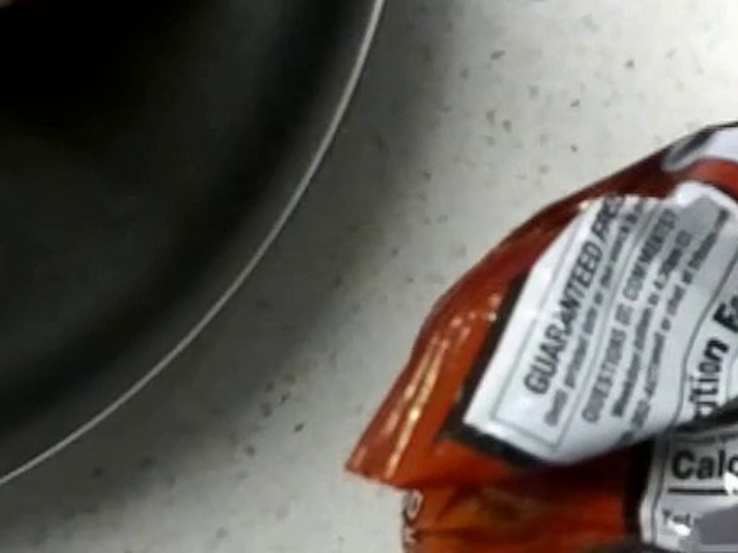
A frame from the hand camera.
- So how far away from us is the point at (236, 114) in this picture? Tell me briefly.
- Looks like 27.8cm.
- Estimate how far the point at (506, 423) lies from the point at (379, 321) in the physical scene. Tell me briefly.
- About 12.1cm.
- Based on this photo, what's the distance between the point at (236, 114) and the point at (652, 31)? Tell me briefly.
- Just about 9.2cm.
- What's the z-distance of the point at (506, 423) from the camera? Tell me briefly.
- The point at (506, 423) sits about 16.1cm away.
